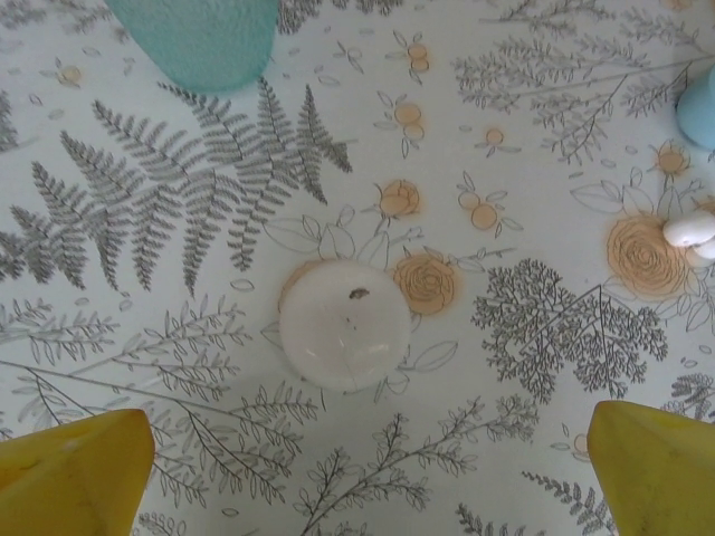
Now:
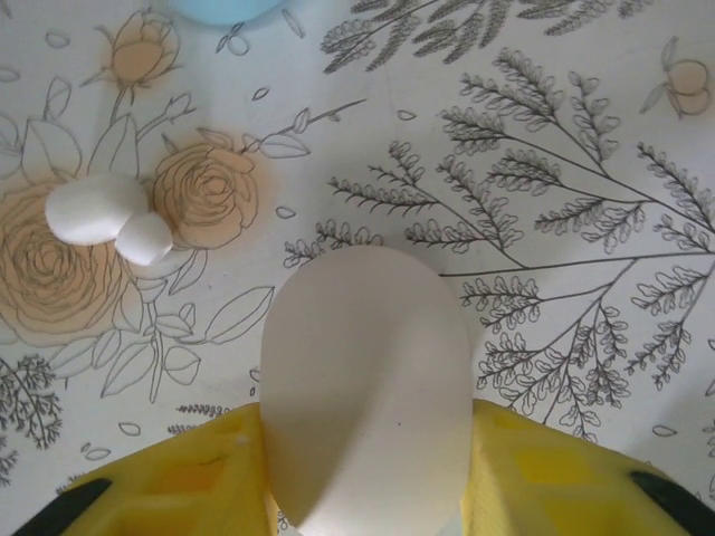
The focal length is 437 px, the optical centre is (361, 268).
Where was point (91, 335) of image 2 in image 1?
[674, 297]
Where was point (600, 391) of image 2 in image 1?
out of view
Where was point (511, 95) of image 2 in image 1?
out of view
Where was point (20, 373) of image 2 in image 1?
[640, 317]
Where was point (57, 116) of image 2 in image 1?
[637, 185]
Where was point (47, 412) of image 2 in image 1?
[658, 339]
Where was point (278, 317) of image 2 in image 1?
out of view
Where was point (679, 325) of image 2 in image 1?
out of view
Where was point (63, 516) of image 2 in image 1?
on the gripper
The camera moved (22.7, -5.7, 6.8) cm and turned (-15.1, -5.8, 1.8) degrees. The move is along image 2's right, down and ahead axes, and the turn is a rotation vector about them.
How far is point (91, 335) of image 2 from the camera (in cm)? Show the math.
Match in image 1: (674, 297)
Lens distortion: small
With the camera's turn undone = (674, 297) rotated by (15.1, 5.8, -1.8) degrees = (753, 166)
Disparity in x = 753 - 91 = 662 px
Pixels from centre = 753 - 361 = 392 px
Depth = (focal length * move right - pixels from centre * move ahead) / disparity = (437 * 22.7 - 392 * 6.8) / 662 = (9919.9 - 2665.6) / 662 = 7254.3 / 662 = 11.0 cm
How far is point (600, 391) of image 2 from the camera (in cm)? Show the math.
Match in image 1: out of view, so can't triangulate
Depth by eye: about 10.4 cm
